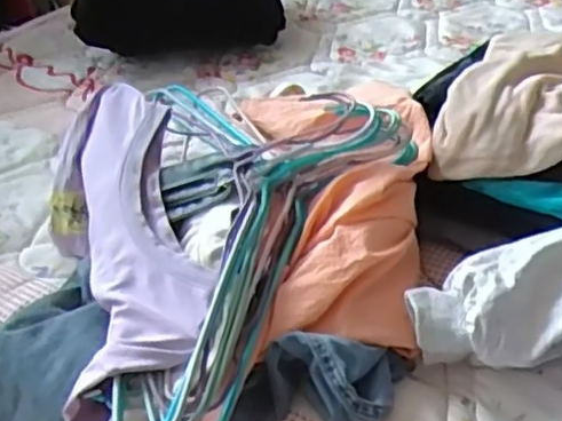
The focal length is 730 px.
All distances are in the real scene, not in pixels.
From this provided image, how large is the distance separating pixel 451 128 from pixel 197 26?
51.6cm

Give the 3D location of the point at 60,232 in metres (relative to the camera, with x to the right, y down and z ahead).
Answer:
(-0.188, 0.019, 0.629)

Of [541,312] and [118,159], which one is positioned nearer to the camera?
[541,312]

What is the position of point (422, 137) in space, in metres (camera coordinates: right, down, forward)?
(0.117, -0.060, 0.604)

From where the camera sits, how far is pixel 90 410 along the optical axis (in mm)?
458

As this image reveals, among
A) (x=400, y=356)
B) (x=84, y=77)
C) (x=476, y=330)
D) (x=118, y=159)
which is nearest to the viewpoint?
(x=476, y=330)

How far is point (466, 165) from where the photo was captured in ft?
1.879

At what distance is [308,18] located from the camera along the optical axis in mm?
1073

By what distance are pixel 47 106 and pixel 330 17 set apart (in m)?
0.436

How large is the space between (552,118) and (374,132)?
0.139m

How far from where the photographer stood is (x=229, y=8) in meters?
1.007

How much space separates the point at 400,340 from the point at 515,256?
9.9 cm

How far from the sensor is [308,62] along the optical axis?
3.126ft

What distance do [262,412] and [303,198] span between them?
0.572 ft

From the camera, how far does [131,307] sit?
1.585 feet

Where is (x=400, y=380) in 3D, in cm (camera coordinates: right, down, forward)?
(8.3, 11.9, 51.0)

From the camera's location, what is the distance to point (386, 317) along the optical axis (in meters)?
0.509

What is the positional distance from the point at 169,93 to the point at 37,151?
169mm

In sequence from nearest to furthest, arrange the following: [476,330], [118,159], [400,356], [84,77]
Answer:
[476,330] < [400,356] < [118,159] < [84,77]

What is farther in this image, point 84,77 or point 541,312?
point 84,77

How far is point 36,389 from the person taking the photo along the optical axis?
50.7cm

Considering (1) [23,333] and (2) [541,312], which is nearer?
(2) [541,312]

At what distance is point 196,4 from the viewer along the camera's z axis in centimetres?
99.5
